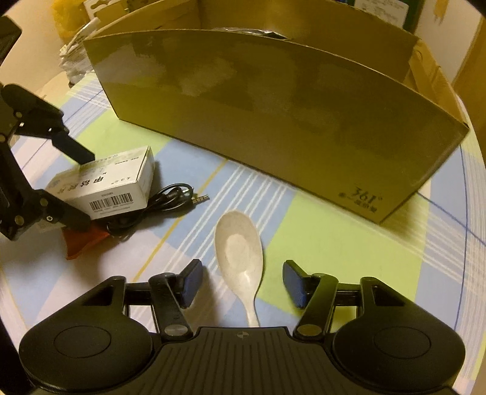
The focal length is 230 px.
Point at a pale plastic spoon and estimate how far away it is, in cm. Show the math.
Location: (240, 249)
Opposite edges: (219, 271), (263, 266)
Size in pixels = sqrt((263 - 219)**2 + (271 - 266)**2) = 44 px
Real size ~ 3.3 cm
Depth = focal length * real size / size in pixels = 230 * 3.3 / 44 = 17.2 cm
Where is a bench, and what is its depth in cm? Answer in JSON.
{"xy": [349, 243], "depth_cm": 17.9}
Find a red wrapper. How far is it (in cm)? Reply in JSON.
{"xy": [83, 240], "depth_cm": 16.2}
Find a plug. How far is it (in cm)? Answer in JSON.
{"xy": [170, 200], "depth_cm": 18.6}
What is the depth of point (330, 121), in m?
0.127
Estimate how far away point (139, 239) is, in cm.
18.1
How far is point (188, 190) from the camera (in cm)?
19.4
